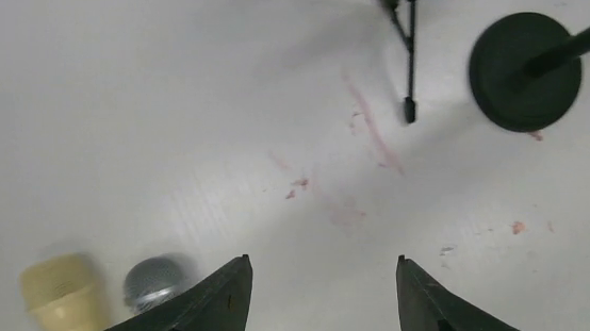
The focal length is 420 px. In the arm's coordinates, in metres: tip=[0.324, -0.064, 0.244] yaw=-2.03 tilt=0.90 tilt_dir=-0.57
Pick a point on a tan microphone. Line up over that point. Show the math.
Tan microphone: pixel (63, 292)
Going straight down, the gripper lands at: (298, 242)
Error right in the picture ≈ -0.179 m
Error up in the picture ≈ -0.035 m
Picture right, in the arm's axes = (cos(yaw), sin(yaw)) = (cos(-2.03), sin(-2.03)) = (-0.443, -0.896)
Picture up, in the arm's axes = (-sin(yaw), cos(yaw)) = (0.896, -0.443)
Move = error right * picture right + error up * picture up = -0.179 * (-0.443, -0.896) + (-0.035) * (0.896, -0.443) = (0.048, 0.176) m
Goal = tip + move = (0.324, -0.064) + (0.048, 0.176) = (0.372, 0.112) m
Distance to move = sqrt(0.048^2 + 0.176^2) = 0.182 m
Lined up before the move (within 0.02 m)? 0.182 >= 0.02, so no
